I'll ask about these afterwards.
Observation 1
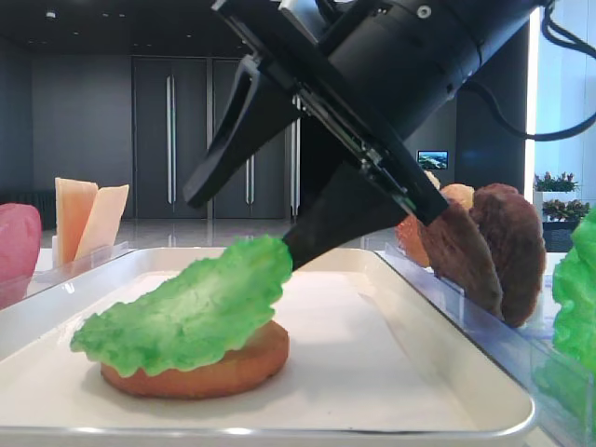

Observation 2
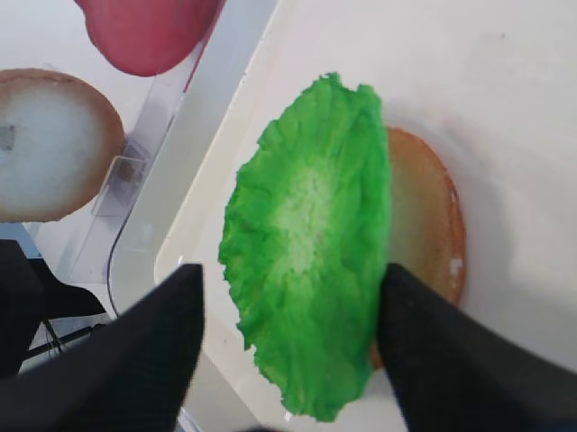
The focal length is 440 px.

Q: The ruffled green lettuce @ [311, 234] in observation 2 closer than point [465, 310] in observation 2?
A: yep
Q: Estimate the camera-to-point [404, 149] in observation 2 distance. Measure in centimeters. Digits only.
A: 17.1
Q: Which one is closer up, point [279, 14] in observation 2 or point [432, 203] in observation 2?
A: point [432, 203] in observation 2
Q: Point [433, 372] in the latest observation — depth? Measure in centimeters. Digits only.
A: 9.1
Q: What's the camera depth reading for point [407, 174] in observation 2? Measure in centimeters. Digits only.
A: 16.9
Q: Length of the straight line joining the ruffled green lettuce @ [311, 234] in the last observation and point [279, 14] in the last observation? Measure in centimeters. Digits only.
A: 14.8
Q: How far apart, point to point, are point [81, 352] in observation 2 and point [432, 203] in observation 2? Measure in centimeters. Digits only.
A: 12.6
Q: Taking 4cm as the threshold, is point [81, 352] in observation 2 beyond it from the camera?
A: yep
